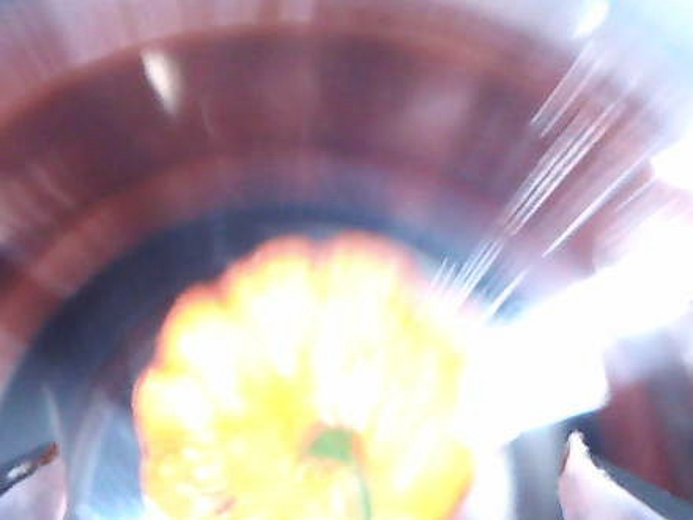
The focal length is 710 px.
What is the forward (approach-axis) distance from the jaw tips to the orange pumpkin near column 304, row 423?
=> About 1.5 centimetres.
